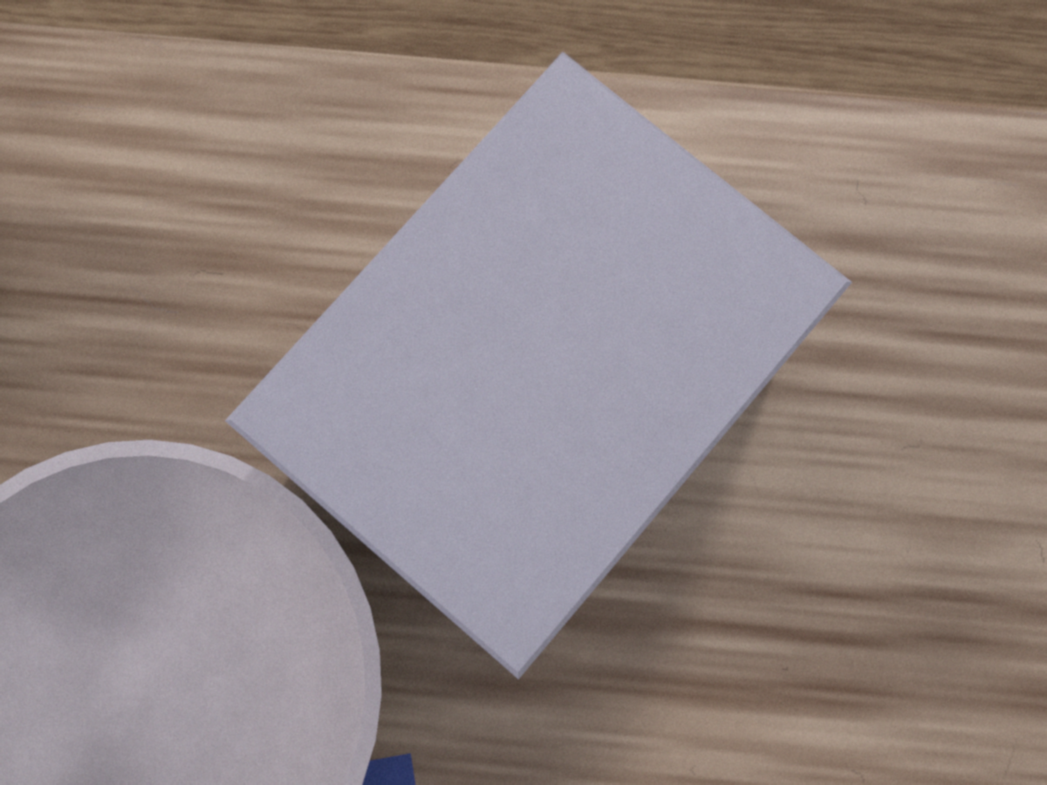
closer one (the point at (535, 730), the box near (538, 361)):
The box near (538, 361)
closer one (the point at (913, 74), the point at (496, 696)):
The point at (496, 696)
closer one (the point at (893, 74), the point at (115, 542)):
The point at (115, 542)
closer one (the point at (256, 133), the point at (562, 113)):
The point at (562, 113)
